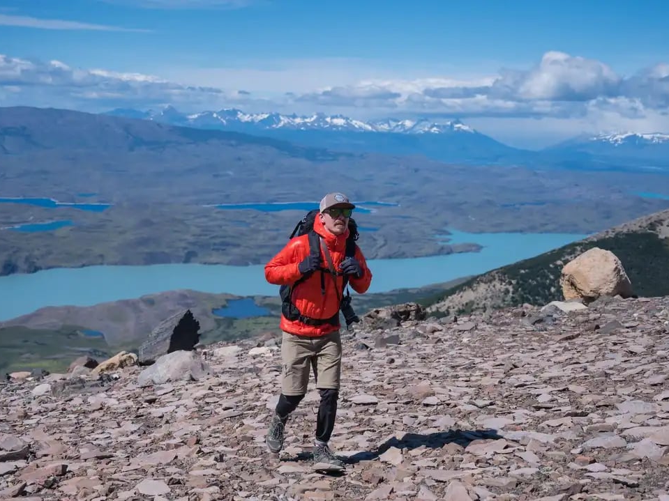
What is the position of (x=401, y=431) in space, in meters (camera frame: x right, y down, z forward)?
(0.85, 2.31, 9.79)

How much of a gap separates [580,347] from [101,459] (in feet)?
30.3

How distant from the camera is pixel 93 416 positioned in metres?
12.8

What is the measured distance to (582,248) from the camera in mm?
63943

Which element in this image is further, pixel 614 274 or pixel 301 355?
pixel 614 274

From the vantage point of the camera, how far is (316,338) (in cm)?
847

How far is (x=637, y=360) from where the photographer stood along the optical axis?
41.9ft

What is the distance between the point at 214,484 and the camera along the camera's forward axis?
808 centimetres

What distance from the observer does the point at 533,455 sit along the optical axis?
830cm

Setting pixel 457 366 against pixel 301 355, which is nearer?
pixel 301 355

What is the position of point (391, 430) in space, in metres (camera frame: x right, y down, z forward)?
(0.73, 2.34, 9.96)

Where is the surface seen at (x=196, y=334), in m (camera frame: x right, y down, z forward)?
(-3.63, 2.20, 20.10)

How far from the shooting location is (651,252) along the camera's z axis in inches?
2500

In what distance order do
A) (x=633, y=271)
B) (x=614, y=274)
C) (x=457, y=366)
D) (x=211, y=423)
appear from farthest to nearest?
1. (x=633, y=271)
2. (x=614, y=274)
3. (x=457, y=366)
4. (x=211, y=423)

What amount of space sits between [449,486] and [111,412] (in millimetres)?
7306

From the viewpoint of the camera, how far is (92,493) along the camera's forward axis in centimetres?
796

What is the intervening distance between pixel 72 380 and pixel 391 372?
6749 millimetres

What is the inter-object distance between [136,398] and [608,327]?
9595mm

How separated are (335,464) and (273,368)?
6959 millimetres

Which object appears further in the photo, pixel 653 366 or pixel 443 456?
pixel 653 366

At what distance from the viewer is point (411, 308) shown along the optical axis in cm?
2160

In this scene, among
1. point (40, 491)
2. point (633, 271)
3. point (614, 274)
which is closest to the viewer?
point (40, 491)

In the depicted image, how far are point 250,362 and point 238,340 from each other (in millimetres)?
5538
